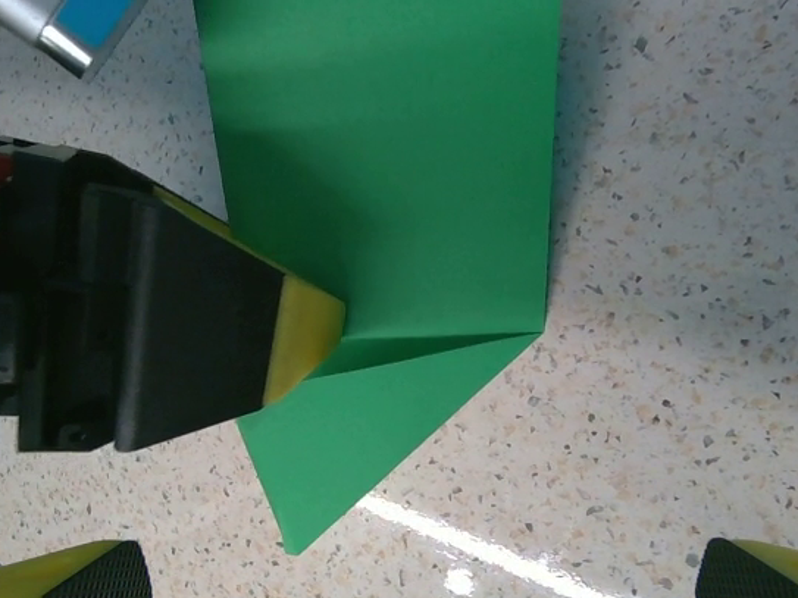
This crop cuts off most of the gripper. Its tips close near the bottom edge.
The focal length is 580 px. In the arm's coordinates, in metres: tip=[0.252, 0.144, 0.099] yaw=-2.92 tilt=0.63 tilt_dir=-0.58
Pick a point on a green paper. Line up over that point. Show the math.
Green paper: at (385, 122)
Going straight down, the gripper lands at: (561, 461)
Offset right in the picture ~ -0.041 m
Offset up in the picture ~ 0.099 m
Picture right, in the arm's axes = (cos(yaw), sin(yaw)) = (cos(-2.92), sin(-2.92)) = (-0.976, -0.220)
Picture up, in the arm's axes = (-sin(yaw), cos(yaw)) = (0.220, -0.976)
Move = offset right * picture right + offset up * picture up = -0.041 * (-0.976, -0.220) + 0.099 * (0.220, -0.976) = (0.062, -0.088) m
New position = tip + move = (0.252, 0.144) + (0.062, -0.088) = (0.314, 0.056) m
Distance to move = sqrt(0.062**2 + (-0.088)**2) = 0.108 m
Already lined up (within 0.02 m)? 0.108 >= 0.02, so no
